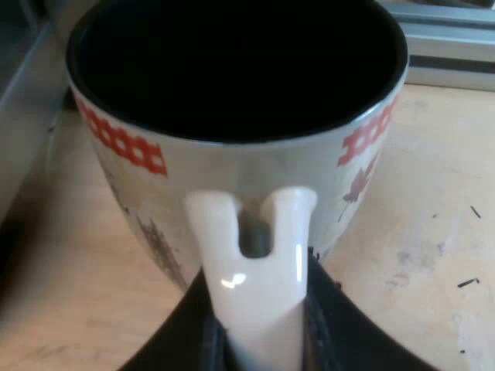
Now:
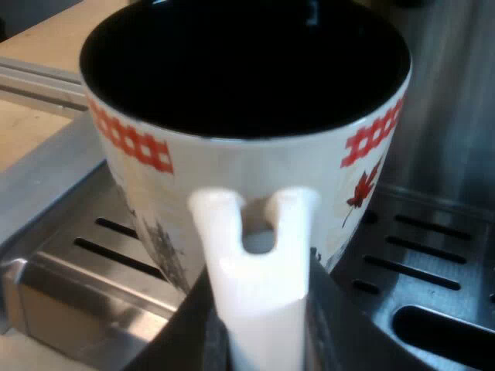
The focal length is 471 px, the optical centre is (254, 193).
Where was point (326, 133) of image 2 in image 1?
moved
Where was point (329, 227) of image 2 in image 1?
moved
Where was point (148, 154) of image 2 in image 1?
moved
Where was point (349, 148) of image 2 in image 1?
moved
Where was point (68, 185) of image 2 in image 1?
out of view
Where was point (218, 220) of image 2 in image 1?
moved
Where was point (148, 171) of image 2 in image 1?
moved
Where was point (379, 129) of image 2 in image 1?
on the gripper
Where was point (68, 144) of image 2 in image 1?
out of view
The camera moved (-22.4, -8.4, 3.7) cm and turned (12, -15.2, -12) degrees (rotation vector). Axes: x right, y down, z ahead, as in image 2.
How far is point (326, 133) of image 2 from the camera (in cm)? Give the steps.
In image 1: it moved, so can't triangulate
Depth by eye ≈ 9.7 cm
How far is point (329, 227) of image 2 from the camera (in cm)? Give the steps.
In image 1: it moved, so can't triangulate
Depth by eye ≈ 12.3 cm
